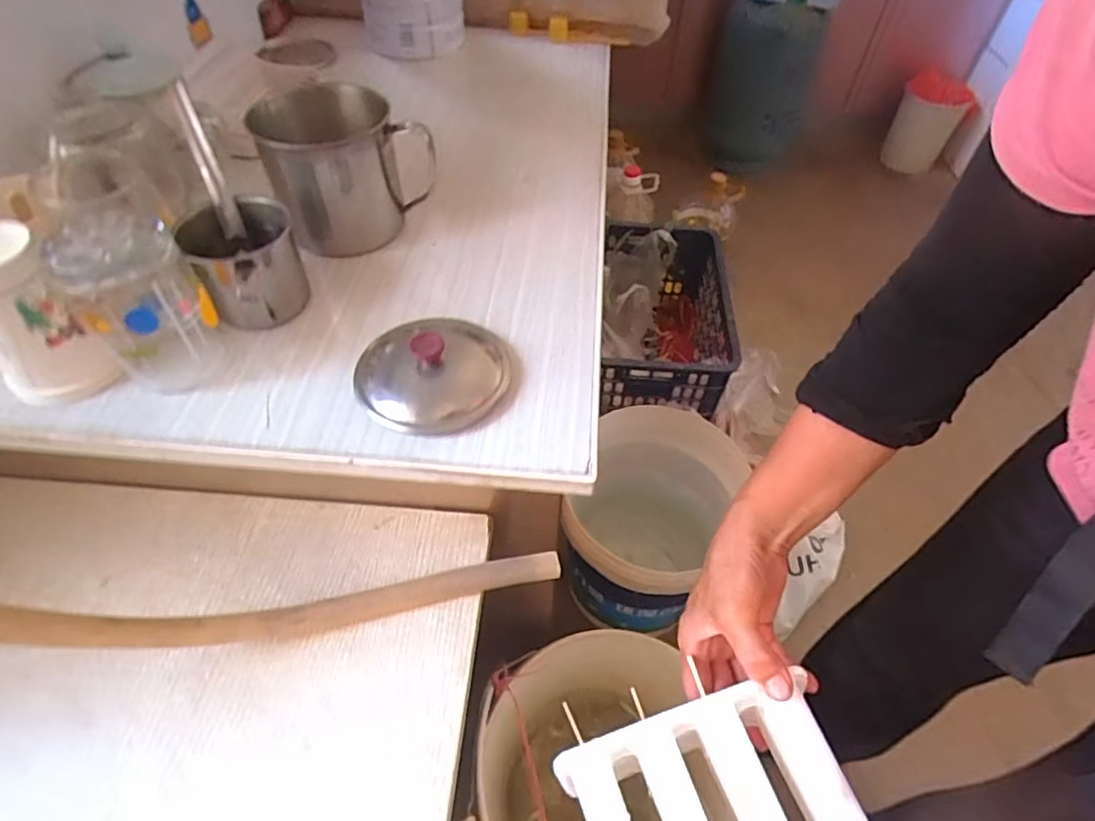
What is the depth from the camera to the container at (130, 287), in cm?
36.0
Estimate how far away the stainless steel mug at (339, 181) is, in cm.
47.7
